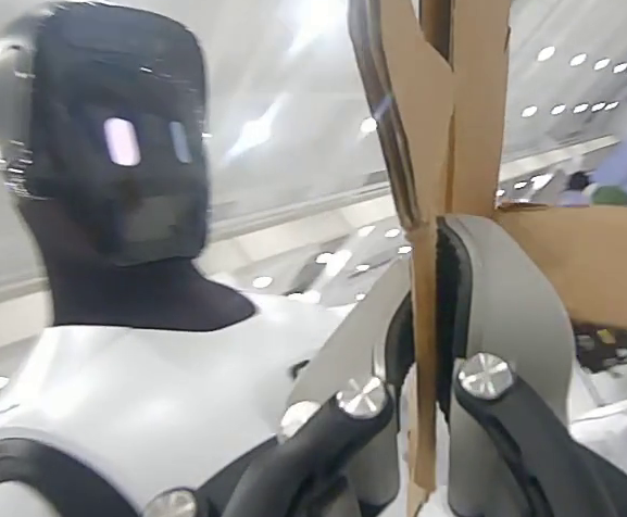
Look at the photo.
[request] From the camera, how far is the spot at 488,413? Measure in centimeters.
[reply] 7.8 centimeters.
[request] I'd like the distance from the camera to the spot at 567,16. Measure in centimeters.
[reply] 623.3 centimeters.
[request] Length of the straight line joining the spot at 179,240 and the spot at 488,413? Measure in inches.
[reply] 16.2 inches.
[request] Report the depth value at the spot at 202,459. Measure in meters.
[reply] 0.350 meters.
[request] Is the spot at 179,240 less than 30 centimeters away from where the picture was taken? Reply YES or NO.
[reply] NO.
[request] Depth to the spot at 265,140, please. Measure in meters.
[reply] 5.814 meters.
